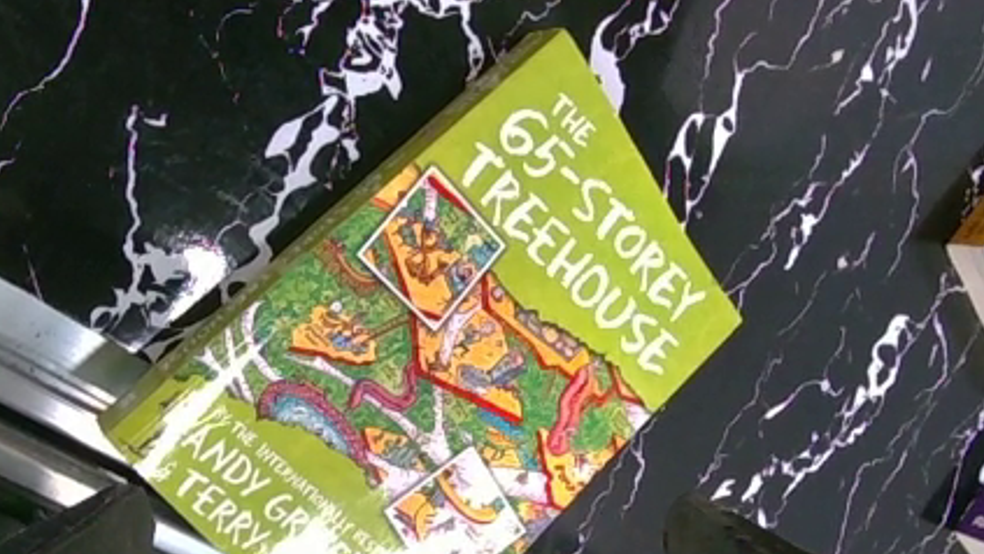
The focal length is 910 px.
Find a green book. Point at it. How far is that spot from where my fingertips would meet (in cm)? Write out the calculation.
Where the fingertips would meet: pixel (408, 510), depth: about 14.9 cm
Green book: pixel (429, 373), depth: about 30.1 cm
Forward = object depth - fingertip depth = 30.1 - 14.9 = 15.2 cm
Right of the fingertips: about 0.5 cm
Down from the fingertips: about -2.6 cm
Straight-line distance = sqrt(forward^2 + right^2 + down^2) = sqrt(15.2^2 + 0.5^2 + (-2.6)^2) = 15.4 cm
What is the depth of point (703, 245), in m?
0.376
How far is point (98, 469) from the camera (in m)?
0.297
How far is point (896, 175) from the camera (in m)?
0.419
